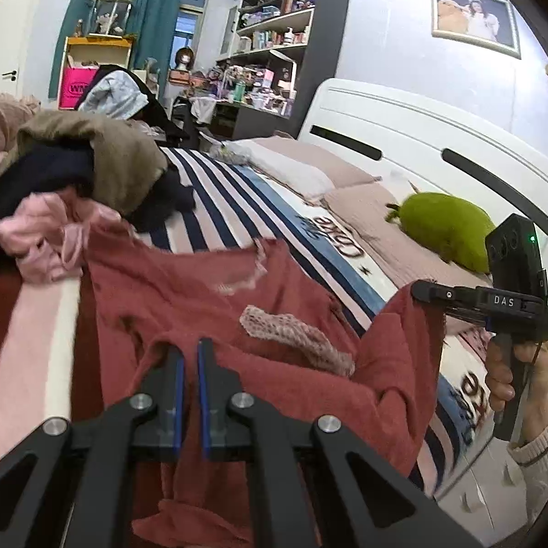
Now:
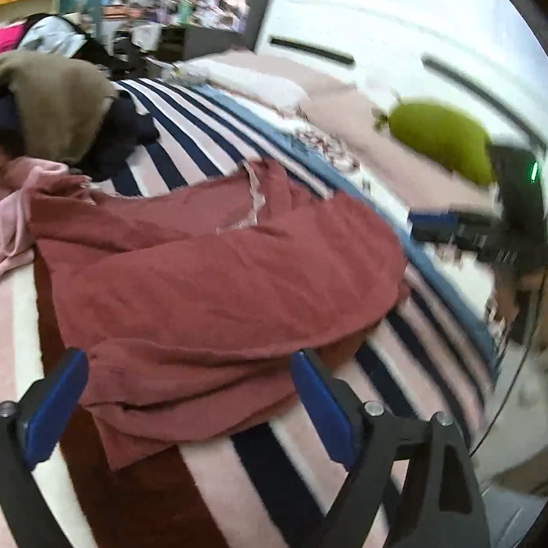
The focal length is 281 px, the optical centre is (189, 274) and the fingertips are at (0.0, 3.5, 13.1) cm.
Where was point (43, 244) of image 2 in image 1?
[92, 265]
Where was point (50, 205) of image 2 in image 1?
[102, 239]
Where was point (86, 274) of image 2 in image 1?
[121, 293]
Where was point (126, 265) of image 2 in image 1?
[150, 294]
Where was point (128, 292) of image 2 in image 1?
[148, 312]
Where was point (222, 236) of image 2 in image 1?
[224, 291]
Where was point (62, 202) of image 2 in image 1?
[112, 239]
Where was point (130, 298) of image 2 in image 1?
[150, 317]
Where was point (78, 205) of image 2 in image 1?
[123, 244]
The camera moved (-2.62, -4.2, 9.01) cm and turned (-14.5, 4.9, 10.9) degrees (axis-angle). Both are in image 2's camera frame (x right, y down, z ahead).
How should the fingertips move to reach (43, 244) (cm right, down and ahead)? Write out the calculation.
Match in image 1: (92, 265)
Lens distortion: too large to triangulate
Depth by eye ≈ 23.5 cm
Right of the camera ≈ -13.6 cm
Down from the camera ≈ -2.7 cm
From the fingertips = (right, down, depth) - fingertips = (-13.6, -2.7, 23.5) - (0.0, 3.5, 13.1) = (-13.6, -6.2, 10.4) cm
If I closed now, would that point be between the fingertips? no
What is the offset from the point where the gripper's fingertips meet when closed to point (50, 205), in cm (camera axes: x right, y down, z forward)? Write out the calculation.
Match in image 1: (102, 239)
Lens distortion: too large to triangulate
Depth by eye ≈ 22.6 cm
Right of the camera ≈ -12.7 cm
Down from the camera ≈ -6.2 cm
From the fingertips = (right, down, depth) - fingertips = (-12.7, -6.2, 22.6) - (0.0, 3.5, 13.1) = (-12.7, -9.7, 9.5) cm
If I closed now, would that point be between the fingertips? no
